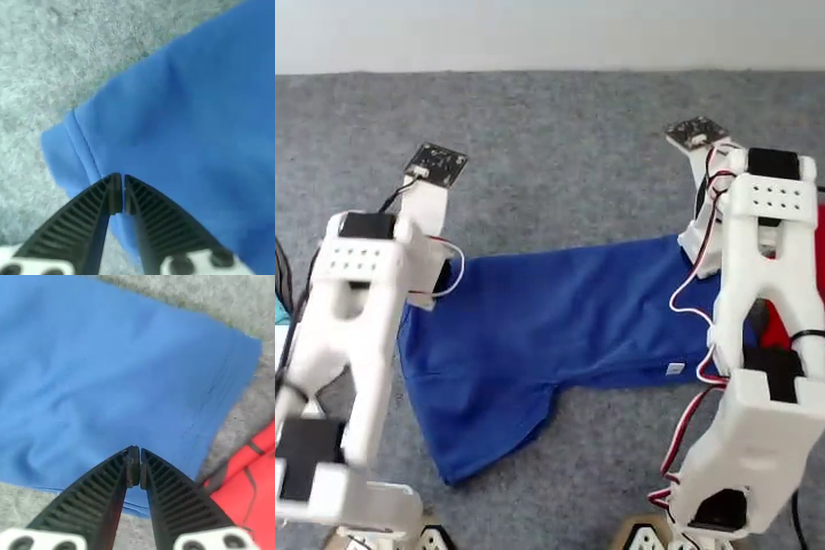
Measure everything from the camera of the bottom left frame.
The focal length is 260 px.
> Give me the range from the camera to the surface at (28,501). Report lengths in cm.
21.1
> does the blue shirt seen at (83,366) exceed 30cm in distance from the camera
No
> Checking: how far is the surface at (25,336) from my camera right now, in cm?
16.4
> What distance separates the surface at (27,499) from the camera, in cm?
21.0
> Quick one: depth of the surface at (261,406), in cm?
17.2
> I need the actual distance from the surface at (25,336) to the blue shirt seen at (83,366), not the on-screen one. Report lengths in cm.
3.8
